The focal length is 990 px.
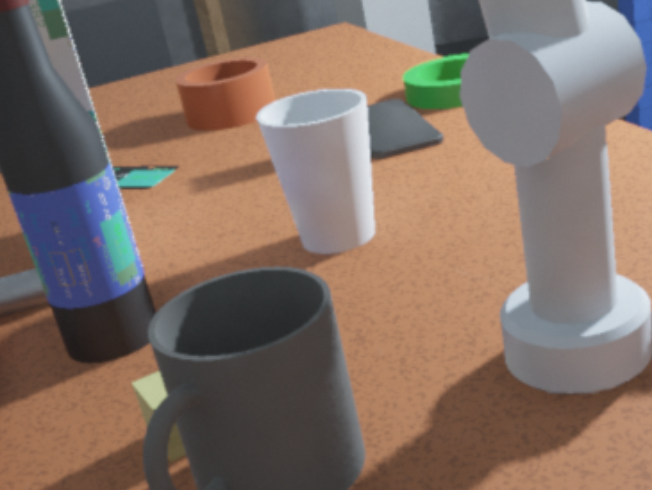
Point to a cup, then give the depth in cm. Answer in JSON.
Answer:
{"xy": [324, 165], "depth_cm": 67.6}

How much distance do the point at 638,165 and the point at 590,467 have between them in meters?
0.37

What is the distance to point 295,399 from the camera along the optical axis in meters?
0.44

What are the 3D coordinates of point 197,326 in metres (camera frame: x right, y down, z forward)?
(-0.062, 0.040, 0.493)

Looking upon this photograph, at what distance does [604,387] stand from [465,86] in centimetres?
16.8

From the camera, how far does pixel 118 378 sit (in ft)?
2.00

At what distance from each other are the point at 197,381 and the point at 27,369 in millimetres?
252

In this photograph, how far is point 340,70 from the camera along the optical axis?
1.16m

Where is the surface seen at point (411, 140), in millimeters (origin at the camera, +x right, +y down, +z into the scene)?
(77, -93, 875)

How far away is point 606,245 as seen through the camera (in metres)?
0.48

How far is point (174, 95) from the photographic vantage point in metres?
1.19

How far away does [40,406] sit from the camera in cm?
59.9

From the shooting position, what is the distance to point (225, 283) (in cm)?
49.5

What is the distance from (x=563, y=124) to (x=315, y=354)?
0.15 meters

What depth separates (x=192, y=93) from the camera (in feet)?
3.37

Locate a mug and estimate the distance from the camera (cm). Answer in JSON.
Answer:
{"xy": [254, 405], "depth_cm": 43.0}

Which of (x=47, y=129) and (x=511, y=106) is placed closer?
(x=511, y=106)

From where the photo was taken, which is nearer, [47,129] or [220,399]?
[220,399]
